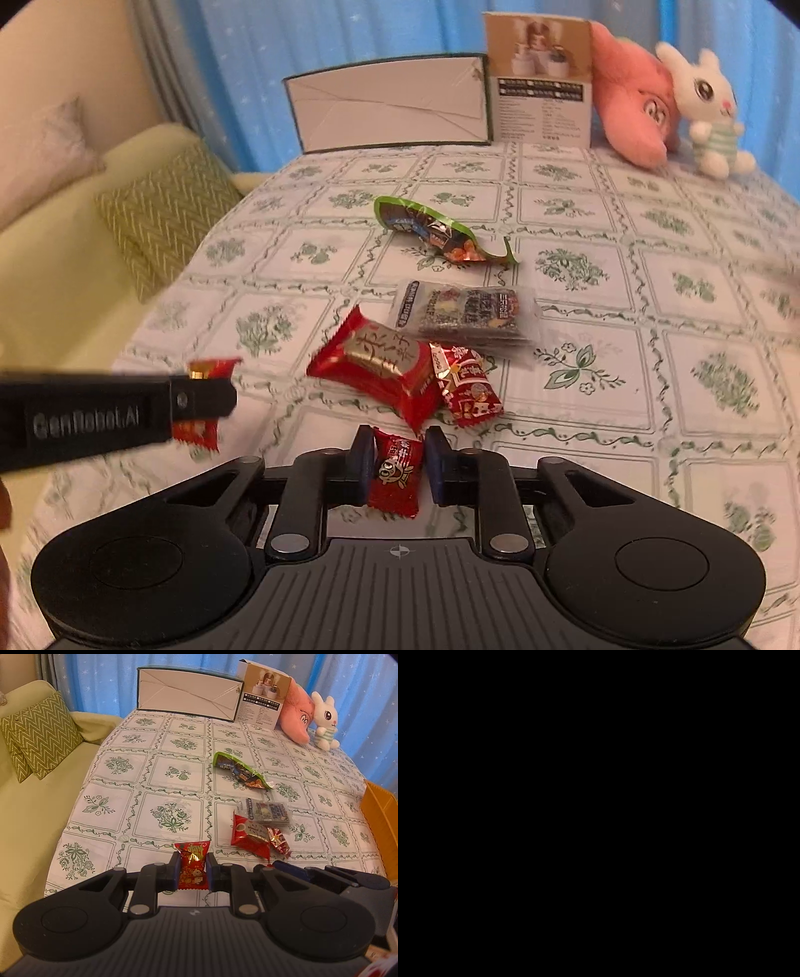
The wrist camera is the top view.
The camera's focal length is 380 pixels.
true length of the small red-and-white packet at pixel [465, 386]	4.1 centimetres
